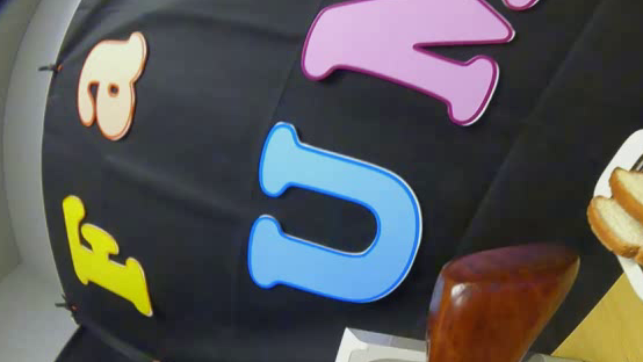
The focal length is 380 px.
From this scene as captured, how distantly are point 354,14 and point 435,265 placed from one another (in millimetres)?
480

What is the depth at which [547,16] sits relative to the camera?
0.41 metres

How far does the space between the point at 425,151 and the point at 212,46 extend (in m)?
0.44

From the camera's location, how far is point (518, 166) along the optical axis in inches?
19.85

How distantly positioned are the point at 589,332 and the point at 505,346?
2.044ft

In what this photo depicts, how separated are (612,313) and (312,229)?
1.770ft

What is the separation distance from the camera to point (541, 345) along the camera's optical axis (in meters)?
0.54

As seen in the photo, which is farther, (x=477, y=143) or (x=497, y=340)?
(x=477, y=143)

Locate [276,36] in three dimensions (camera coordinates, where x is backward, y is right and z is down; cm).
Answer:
(-56.5, -9.3, -26.0)

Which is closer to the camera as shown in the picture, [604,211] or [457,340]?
[457,340]

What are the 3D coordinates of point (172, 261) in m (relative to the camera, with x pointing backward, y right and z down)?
(-0.729, -0.329, 0.167)

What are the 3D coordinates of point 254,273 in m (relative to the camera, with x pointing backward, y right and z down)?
(-0.679, -0.134, 0.184)

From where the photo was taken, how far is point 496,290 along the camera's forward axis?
70 mm

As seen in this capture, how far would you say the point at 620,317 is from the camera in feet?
1.32

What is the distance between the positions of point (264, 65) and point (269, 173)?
0.20 m

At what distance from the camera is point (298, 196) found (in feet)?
2.12

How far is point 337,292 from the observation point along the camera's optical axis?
64.0 centimetres

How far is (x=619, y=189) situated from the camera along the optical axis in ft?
0.83

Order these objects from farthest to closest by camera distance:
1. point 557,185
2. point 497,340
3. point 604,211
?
point 557,185
point 604,211
point 497,340

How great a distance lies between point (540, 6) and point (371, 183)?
15.77 inches

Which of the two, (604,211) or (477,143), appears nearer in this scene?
(604,211)

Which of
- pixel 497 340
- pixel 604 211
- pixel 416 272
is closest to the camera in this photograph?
pixel 497 340

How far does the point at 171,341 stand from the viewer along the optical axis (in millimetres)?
738
